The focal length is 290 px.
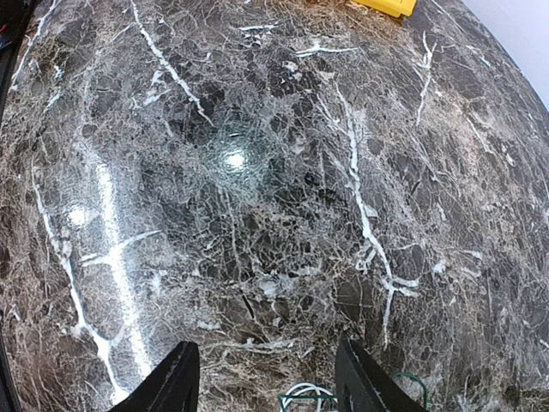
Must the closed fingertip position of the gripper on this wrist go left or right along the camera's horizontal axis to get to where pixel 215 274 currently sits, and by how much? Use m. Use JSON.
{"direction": "left", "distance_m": 0.036}

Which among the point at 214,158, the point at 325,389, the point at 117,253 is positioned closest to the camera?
the point at 325,389

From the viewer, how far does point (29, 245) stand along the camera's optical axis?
197 mm

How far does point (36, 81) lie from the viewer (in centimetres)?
25.4

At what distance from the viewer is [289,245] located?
0.207 metres

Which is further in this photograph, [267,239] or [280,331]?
[267,239]

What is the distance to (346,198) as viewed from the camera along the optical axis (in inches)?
8.66

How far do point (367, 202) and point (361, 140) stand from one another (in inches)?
2.19

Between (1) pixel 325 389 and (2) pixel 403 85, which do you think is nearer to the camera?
(1) pixel 325 389

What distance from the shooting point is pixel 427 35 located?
29.4cm

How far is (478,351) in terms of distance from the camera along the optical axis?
18.2cm

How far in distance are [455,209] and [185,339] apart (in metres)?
0.240

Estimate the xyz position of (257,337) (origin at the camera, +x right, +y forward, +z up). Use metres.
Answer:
(-0.006, 0.186, -0.089)

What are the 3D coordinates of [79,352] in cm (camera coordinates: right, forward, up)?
(-14.3, 17.4, -11.1)

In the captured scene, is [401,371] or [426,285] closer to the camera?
[401,371]

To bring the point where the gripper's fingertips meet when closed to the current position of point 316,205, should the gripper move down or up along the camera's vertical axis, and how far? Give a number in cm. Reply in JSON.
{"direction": "up", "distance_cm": 5.3}

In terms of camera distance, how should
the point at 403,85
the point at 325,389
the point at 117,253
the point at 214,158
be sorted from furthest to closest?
1. the point at 403,85
2. the point at 214,158
3. the point at 117,253
4. the point at 325,389

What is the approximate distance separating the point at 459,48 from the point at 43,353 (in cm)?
56.0

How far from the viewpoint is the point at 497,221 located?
8.62 inches

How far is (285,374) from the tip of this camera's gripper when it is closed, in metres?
0.106

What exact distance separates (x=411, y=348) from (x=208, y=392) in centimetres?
15.0

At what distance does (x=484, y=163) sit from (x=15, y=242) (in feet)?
1.486

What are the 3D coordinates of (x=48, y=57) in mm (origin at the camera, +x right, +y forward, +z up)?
(-276, 267, 189)

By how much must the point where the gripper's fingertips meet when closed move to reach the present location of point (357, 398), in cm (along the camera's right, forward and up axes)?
(2.8, -1.7, -0.8)

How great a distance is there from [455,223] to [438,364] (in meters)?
0.118

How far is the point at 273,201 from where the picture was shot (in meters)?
0.217

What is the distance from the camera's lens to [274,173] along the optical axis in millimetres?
224
